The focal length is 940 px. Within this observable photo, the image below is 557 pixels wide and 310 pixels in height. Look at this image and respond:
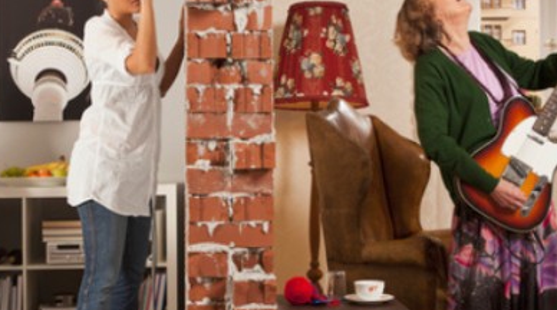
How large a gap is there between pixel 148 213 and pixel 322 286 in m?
1.44

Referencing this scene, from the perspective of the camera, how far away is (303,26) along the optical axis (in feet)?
13.1

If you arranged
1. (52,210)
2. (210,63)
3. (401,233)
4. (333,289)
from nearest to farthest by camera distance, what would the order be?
(210,63) < (333,289) < (401,233) < (52,210)

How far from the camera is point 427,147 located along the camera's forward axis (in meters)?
2.89

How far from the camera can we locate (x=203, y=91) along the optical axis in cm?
208

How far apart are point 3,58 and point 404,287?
2.47 metres

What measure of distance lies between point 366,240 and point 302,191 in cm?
129

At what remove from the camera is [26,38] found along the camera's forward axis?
461 centimetres

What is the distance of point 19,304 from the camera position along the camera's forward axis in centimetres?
421

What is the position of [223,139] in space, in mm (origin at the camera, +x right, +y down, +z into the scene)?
(-124, -34, 2103)

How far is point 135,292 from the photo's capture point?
3184mm

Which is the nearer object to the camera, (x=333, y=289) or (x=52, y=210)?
(x=333, y=289)

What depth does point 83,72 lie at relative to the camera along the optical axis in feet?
15.2

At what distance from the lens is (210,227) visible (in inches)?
82.6

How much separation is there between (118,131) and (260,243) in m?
1.07

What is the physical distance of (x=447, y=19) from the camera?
2986 mm

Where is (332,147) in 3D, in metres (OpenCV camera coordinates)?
(0.19, -0.03, 3.30)

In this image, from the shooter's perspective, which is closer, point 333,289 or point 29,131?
point 333,289

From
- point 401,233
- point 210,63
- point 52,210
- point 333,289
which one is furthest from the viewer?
point 52,210

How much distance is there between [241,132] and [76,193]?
1.09 metres

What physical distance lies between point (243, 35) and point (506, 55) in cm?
136

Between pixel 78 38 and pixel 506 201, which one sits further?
pixel 78 38

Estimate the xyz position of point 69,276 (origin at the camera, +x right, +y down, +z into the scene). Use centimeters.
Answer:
(-103, 60, 456)
